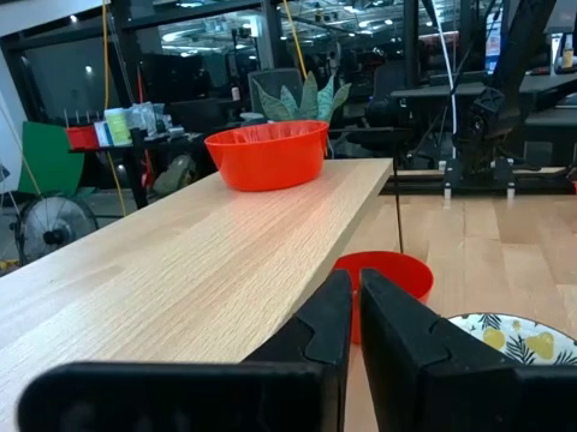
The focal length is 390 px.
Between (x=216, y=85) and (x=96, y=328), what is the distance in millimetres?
3712

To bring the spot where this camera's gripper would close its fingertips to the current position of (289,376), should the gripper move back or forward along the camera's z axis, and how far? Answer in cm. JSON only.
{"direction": "back", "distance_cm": 7.4}

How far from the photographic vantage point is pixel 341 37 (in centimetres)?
306.9

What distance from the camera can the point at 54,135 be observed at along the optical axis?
3.237 metres

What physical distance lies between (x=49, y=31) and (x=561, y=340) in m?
5.103

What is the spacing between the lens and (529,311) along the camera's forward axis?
0.369 meters

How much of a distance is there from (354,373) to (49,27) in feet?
16.411

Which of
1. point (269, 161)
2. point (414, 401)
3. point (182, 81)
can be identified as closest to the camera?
point (414, 401)

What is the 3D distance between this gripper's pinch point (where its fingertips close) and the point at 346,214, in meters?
0.181

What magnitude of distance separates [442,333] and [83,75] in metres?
4.839

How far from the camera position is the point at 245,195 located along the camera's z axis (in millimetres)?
369

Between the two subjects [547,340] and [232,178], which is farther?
[232,178]

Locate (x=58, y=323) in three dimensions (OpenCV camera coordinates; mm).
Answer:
(-117, 55, 206)

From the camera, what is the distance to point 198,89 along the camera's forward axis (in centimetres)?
367.6

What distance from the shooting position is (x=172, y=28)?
11.792 ft

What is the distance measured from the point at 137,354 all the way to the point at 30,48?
17.056 ft

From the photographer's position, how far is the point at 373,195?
1.108ft

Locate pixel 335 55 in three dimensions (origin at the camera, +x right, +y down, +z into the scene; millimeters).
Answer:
(385, -1291, 3115)

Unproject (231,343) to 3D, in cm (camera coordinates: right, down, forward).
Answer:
(-2.4, 5.4, 16.5)

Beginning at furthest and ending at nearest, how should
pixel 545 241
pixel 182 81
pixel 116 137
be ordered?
pixel 182 81
pixel 116 137
pixel 545 241

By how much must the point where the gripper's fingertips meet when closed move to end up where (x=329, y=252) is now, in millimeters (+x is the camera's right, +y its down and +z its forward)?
(7, 2, 130)

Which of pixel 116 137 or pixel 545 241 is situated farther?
pixel 116 137

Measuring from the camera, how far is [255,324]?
17.4 centimetres

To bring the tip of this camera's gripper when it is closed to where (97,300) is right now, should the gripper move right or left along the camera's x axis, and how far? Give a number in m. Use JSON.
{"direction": "left", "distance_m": 0.123}

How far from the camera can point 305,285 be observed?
0.672ft

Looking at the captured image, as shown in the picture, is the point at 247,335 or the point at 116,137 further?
the point at 116,137

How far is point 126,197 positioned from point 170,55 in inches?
54.61
